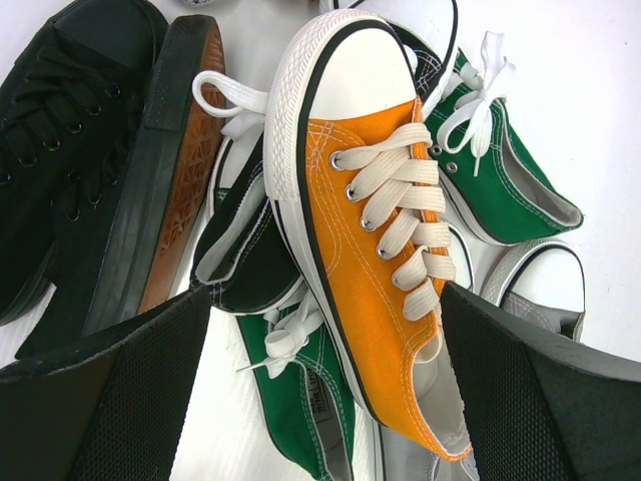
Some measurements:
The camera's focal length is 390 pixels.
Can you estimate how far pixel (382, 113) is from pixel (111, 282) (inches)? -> approx 7 inches
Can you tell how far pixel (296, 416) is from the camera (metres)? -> Roughly 0.26 metres from the viewpoint.
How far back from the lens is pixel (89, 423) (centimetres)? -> It's roughly 8 centimetres from the lens.
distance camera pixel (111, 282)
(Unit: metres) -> That's 0.21 metres.
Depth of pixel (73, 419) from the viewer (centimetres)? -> Estimated at 7 centimetres.
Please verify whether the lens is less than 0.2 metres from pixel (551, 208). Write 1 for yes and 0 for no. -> 0
